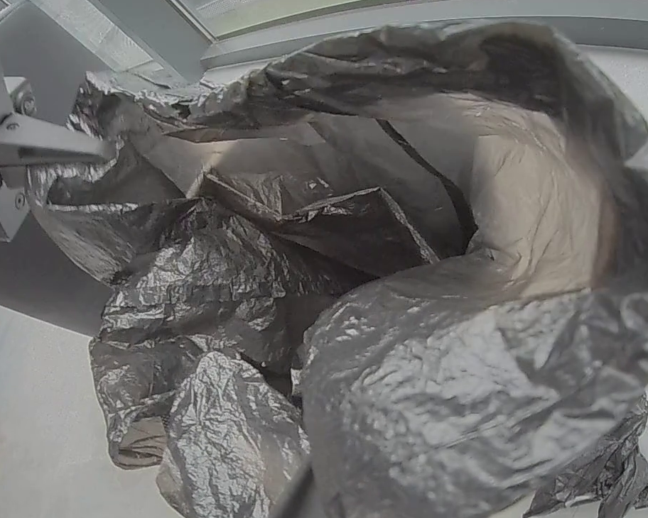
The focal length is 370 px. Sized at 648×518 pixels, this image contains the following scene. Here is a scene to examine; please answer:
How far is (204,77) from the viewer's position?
1.034 m

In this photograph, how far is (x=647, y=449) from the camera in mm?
188

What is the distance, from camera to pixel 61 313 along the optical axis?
14.91 inches

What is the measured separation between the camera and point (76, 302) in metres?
0.381
